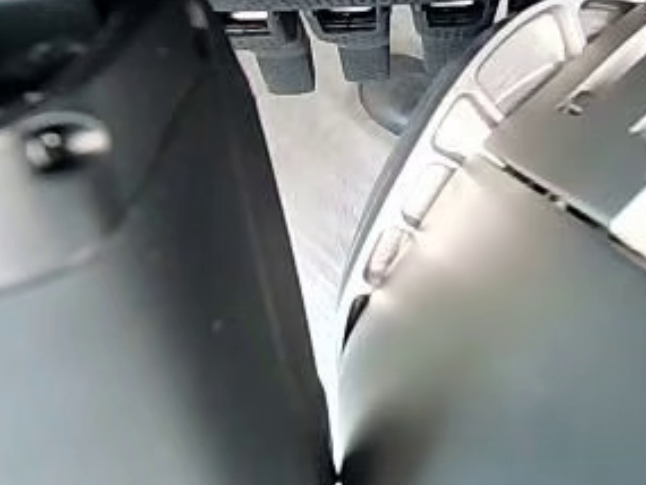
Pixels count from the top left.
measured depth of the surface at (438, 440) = 0.087 m.
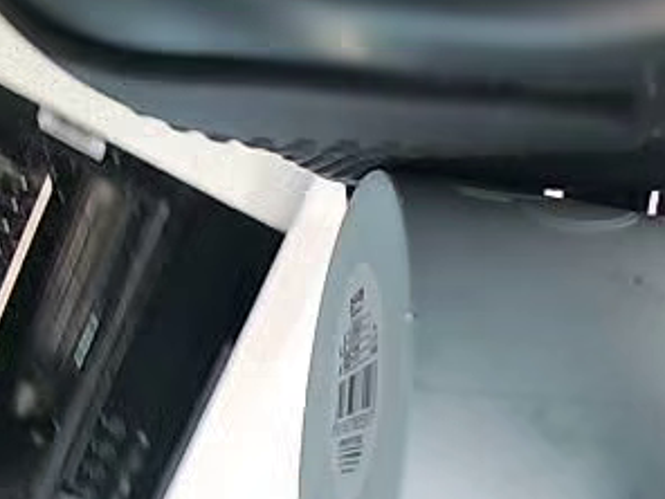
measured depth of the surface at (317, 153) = 0.083 m.
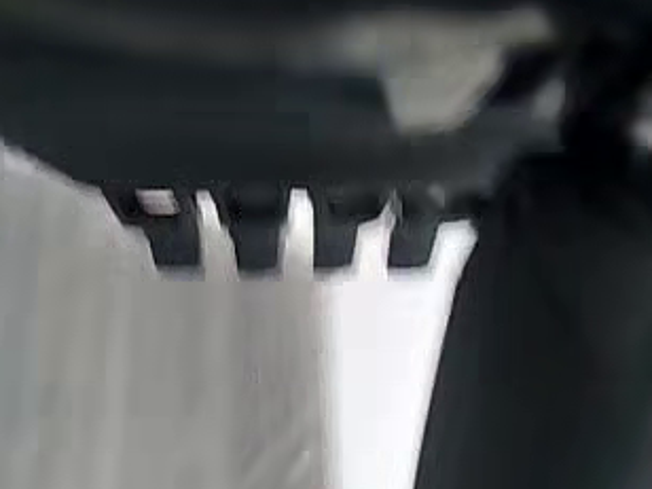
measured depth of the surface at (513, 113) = 0.053 m.
